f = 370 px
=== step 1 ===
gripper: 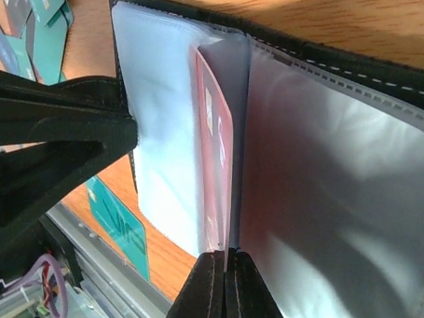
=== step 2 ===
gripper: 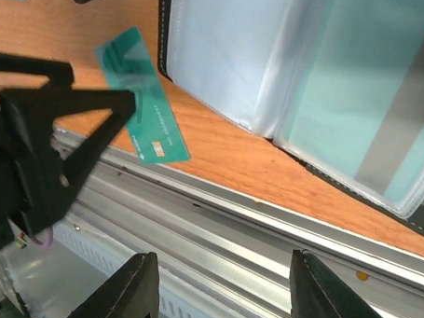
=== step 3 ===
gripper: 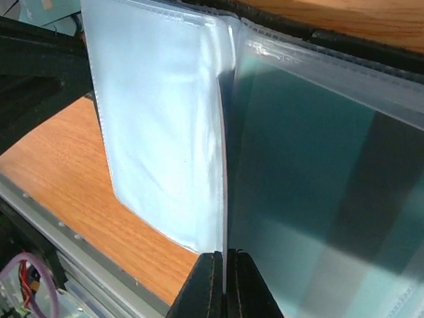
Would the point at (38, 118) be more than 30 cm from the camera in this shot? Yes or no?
No
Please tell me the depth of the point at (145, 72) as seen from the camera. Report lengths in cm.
12.0
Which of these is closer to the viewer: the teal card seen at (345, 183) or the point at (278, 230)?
teal card seen at (345, 183)
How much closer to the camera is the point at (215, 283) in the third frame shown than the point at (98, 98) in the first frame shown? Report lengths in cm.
10.0
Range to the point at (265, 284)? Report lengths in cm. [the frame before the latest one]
23.2
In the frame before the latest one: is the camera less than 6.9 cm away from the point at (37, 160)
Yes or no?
No
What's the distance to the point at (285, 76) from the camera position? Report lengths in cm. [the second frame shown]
14.8
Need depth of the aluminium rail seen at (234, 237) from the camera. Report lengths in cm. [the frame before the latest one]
23.9
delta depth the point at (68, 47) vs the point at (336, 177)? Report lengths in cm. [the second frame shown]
11.0
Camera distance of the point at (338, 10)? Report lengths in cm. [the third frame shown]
7.8
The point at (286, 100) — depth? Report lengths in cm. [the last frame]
8.7
